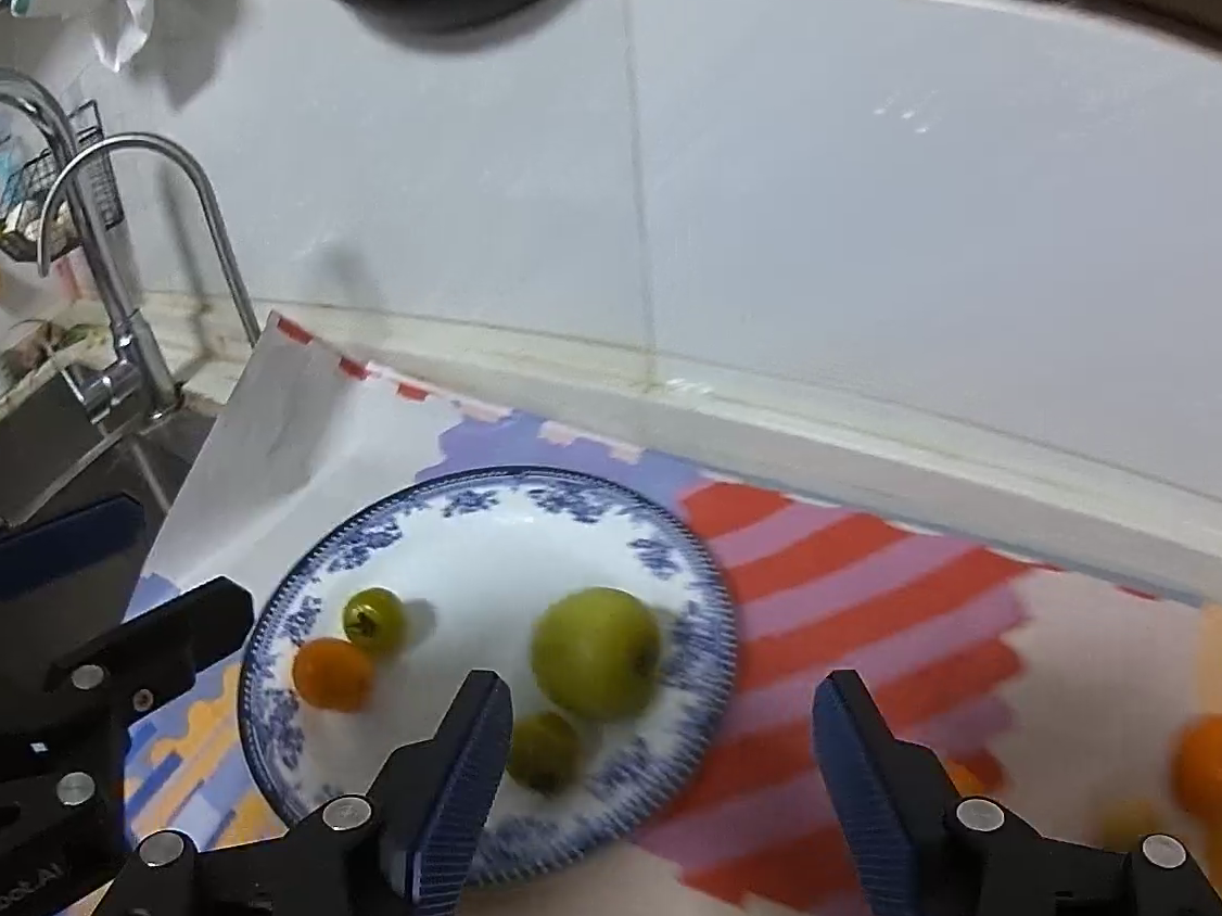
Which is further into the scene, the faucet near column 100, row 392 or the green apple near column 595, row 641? The faucet.
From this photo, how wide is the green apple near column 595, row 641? About 4.6 cm.
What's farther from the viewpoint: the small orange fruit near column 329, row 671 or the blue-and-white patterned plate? The blue-and-white patterned plate.
